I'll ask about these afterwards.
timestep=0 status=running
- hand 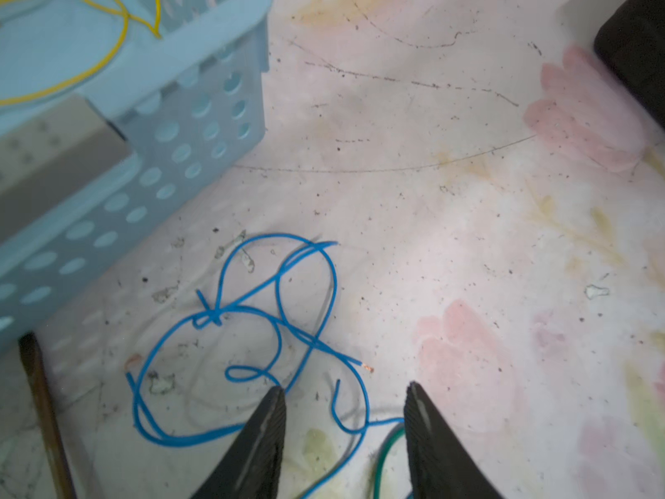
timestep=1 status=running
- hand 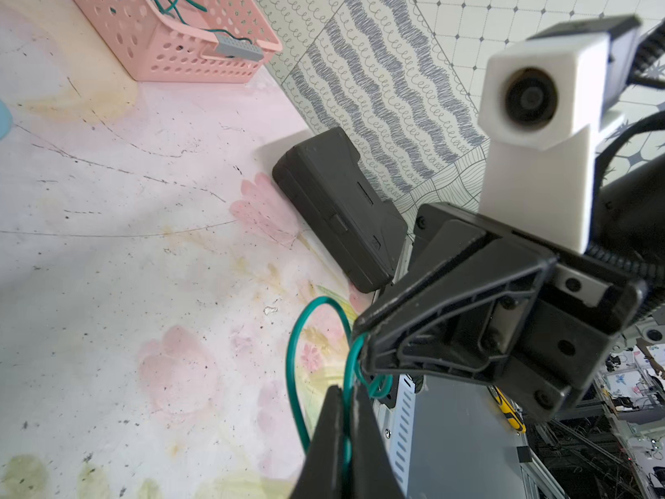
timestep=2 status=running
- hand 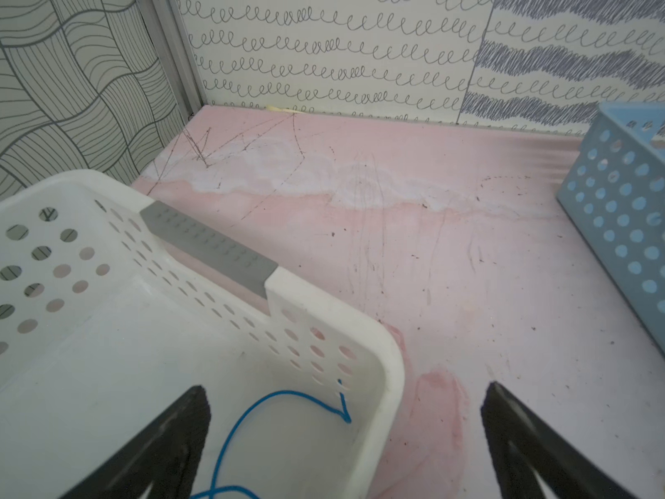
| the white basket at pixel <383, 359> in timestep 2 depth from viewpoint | 0.10 m |
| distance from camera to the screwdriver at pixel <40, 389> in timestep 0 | 0.12 m |
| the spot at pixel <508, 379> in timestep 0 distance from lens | 0.15 m |
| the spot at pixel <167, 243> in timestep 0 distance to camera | 0.15 m |
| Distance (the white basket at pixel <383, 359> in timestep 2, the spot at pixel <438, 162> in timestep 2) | 0.26 m |
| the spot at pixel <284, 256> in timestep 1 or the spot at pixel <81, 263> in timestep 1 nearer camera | the spot at pixel <81, 263> in timestep 1 |
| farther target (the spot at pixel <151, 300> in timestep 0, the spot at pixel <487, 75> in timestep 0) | the spot at pixel <487, 75> in timestep 0 |
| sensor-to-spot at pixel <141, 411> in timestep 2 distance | 0.16 m |
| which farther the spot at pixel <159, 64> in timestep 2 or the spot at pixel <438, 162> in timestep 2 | the spot at pixel <159, 64> in timestep 2 |
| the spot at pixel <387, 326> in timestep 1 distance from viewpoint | 0.10 m |
